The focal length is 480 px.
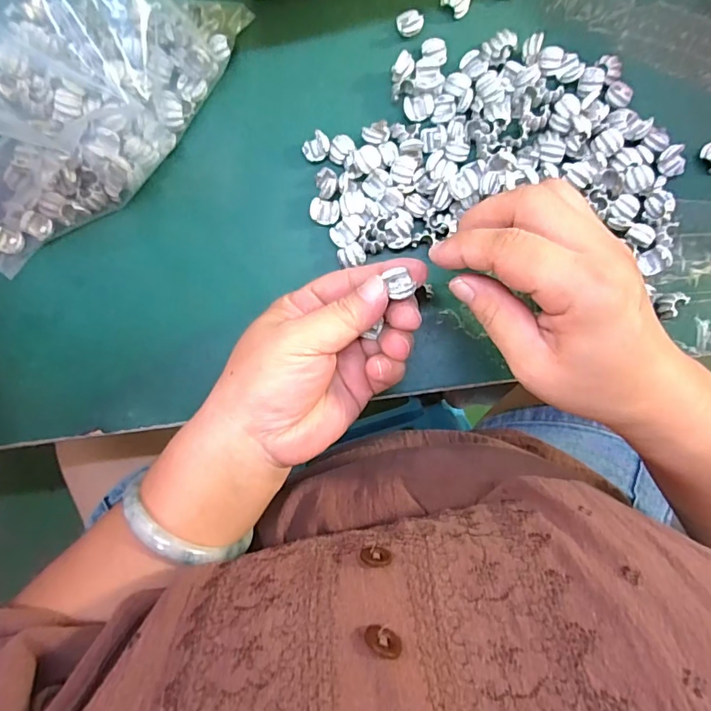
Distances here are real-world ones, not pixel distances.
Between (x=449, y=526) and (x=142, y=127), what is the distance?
28.2cm

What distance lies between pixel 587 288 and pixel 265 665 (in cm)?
17.0

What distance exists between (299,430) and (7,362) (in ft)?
0.653

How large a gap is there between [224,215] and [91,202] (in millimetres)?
78

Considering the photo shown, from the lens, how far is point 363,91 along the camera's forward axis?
295 millimetres

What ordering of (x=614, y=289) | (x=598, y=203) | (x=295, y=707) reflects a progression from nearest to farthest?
(x=295, y=707), (x=614, y=289), (x=598, y=203)

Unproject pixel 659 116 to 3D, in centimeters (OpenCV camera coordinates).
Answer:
(18.3, -14.4, 28.5)

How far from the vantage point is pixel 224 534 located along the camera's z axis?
0.779 feet

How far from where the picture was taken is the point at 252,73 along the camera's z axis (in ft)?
0.987

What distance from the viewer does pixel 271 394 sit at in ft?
0.709

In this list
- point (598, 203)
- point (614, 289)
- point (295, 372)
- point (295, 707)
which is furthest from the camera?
point (598, 203)

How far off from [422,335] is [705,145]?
0.200 metres

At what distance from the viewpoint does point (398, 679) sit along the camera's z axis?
146mm

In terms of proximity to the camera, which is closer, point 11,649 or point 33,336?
point 11,649

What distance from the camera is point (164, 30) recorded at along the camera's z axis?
28.5 cm

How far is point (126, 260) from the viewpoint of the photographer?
298 mm

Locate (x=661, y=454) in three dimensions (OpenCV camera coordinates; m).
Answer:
(0.135, 0.044, 0.212)

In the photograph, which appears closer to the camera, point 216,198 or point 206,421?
point 206,421

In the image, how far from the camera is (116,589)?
0.749 feet

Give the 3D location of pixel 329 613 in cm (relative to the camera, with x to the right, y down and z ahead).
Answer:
(-0.9, 8.7, 16.4)

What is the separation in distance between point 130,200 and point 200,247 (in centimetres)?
4.9

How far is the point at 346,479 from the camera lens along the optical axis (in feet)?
0.920

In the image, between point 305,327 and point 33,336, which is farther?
point 33,336
